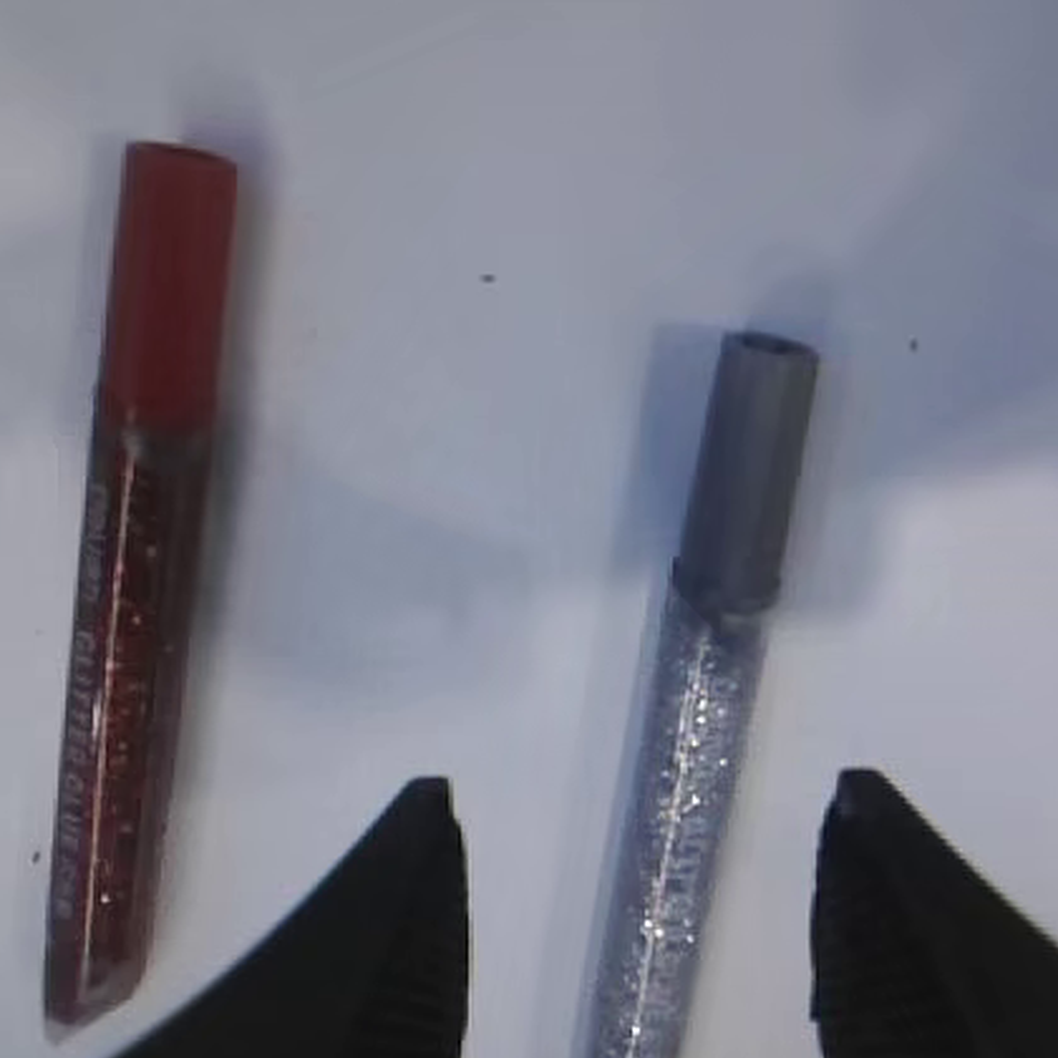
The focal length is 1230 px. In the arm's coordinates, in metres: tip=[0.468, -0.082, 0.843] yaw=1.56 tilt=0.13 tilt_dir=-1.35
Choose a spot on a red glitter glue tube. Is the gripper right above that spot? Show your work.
Red glitter glue tube: at (139, 573)
Going straight down, the gripper lands at: (667, 615)
Error right in the picture ≈ -0.067 m
Error up in the picture ≈ 0.003 m
Picture right, in the arm's axes = (cos(yaw), sin(yaw)) = (cos(1.56), sin(1.56)) = (0.011, 1.000)
Picture up, in the arm's axes = (-sin(yaw), cos(yaw)) = (-1.000, 0.011)
Move = error right × picture right + error up × picture up = -0.067 × (0.011, 1.000) + 0.003 × (-1.000, 0.011) = (-0.004, -0.067) m
Target = tip + move = (0.468, -0.082) + (-0.004, -0.067) = (0.464, -0.149) m
Length of the move = √((-0.004)² + (-0.067)²) = 0.067 m
Lined up (within 0.02 m)? 0.067 ≥ 0.02, so no
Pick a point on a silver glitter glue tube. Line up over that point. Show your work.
Silver glitter glue tube: at (696, 751)
Going straight down, the gripper lands at: (667, 615)
Error right in the picture ≈ 0.005 m
Error up in the picture ≈ -0.018 m
Picture right, in the arm's axes = (cos(yaw), sin(yaw)) = (cos(1.56), sin(1.56)) = (0.011, 1.000)
Picture up, in the arm's axes = (-sin(yaw), cos(yaw)) = (-1.000, 0.011)
Move = error right × picture right + error up × picture up = 0.005 × (0.011, 1.000) + (-0.018) × (-1.000, 0.011) = (0.018, 0.005) m
Target = tip + move = (0.468, -0.082) + (0.018, 0.005) = (0.486, -0.077) m
Length of the move = √(0.018² + 0.005²) = 0.019 m
Lined up before moving (within 0.02 m)? 0.019 < 0.02, so yes
